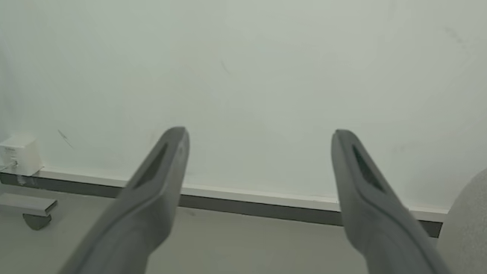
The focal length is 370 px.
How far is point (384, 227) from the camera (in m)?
0.08
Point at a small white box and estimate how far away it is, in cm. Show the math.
Pixel: (22, 155)
Edges: (15, 136), (26, 175)
Apparent size = √((26 − 15)² + (175 − 136)²) = 41 px
Real size ≈ 10.7 cm
Distance from the camera = focal length × real size / apparent size = 370 × 10.7 / 41 = 96.6 cm
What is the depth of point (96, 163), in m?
0.95
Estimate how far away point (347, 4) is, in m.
0.64
